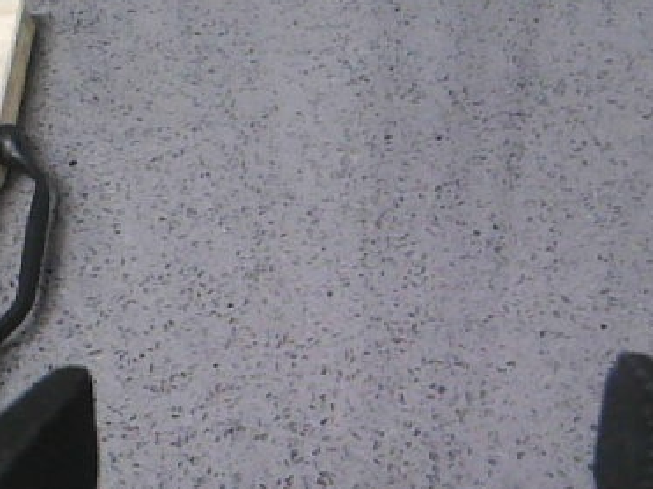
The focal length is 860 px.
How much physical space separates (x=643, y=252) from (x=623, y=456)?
21.6cm

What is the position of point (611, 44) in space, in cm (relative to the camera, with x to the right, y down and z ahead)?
(12.6, -8.8, 37.2)

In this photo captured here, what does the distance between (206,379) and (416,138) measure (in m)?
0.129

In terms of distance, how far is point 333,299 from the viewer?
306 mm

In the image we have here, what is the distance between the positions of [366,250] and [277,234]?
35 millimetres

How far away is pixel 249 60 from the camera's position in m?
0.381

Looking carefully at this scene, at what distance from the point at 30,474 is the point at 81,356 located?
0.213 m

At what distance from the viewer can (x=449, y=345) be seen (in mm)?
292

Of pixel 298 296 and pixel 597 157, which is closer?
pixel 298 296

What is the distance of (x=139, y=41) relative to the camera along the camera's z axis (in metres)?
0.394

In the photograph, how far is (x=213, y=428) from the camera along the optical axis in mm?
281

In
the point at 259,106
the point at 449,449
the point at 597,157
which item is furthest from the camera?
the point at 259,106

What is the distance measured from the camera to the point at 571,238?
12.35 inches

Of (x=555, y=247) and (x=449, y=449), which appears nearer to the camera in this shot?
(x=449, y=449)

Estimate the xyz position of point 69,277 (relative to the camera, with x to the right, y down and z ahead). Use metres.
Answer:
(-0.093, 0.011, 0.319)

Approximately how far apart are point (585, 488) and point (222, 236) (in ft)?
0.500

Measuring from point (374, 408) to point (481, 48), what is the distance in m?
0.177

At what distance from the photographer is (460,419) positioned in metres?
0.277

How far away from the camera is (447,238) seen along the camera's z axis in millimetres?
317

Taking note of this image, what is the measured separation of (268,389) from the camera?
0.944 feet

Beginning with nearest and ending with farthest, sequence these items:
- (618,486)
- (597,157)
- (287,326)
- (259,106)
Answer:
(618,486)
(287,326)
(597,157)
(259,106)

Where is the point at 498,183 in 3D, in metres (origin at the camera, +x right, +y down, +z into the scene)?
(0.067, -0.023, 0.331)

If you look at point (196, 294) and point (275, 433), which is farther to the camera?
point (196, 294)
